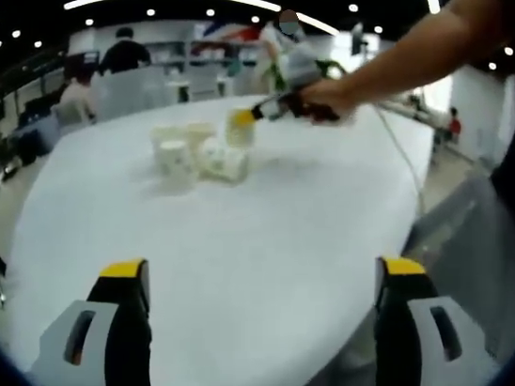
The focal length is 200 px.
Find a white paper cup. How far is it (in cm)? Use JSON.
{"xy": [223, 162], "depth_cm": 35.3}
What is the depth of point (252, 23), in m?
4.984
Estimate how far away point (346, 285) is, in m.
0.194
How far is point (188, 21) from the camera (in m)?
3.957
